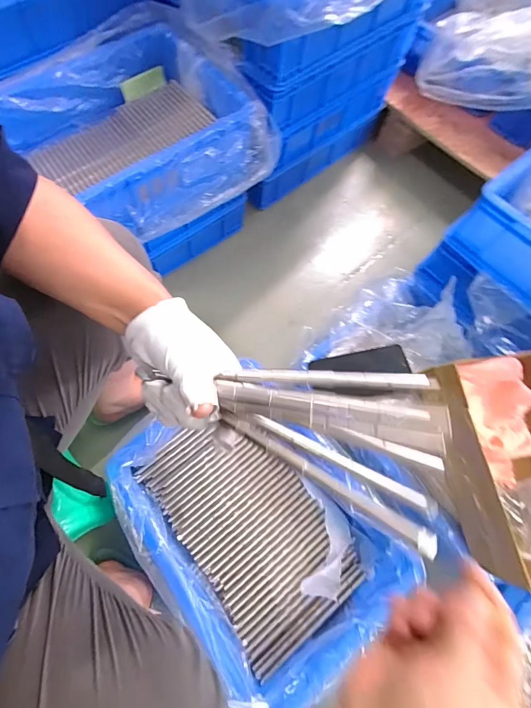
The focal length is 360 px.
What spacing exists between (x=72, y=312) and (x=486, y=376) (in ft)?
1.812

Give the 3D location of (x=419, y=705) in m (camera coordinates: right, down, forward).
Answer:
(0.071, 0.169, 0.203)

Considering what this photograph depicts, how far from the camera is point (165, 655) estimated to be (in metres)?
0.307

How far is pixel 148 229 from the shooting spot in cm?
56.3

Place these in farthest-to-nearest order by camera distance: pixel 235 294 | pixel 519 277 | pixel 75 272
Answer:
pixel 235 294 > pixel 519 277 > pixel 75 272

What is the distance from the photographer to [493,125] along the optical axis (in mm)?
853

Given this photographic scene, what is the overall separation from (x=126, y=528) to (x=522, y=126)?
1135 millimetres

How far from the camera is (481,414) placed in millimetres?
569

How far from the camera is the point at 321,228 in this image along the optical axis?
2.929ft

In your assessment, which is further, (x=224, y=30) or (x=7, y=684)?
(x=224, y=30)

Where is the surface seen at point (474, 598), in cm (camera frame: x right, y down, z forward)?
(11.5, 13.7, 23.6)

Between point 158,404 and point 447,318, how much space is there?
58.2 centimetres

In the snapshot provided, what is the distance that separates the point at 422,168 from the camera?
101.3 cm

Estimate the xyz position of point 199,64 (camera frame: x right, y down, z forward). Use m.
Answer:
(-0.127, -0.535, 0.594)

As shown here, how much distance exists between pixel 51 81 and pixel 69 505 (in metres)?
0.720

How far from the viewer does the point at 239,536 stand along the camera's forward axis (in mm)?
616

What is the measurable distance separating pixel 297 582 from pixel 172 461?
27.2 centimetres

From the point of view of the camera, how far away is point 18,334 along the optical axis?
219 millimetres

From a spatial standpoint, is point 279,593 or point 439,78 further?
point 439,78

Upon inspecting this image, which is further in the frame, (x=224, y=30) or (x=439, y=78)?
(x=439, y=78)

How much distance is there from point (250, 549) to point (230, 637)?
0.371ft

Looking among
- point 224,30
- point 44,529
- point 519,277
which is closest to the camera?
point 44,529

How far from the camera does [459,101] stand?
0.818 metres
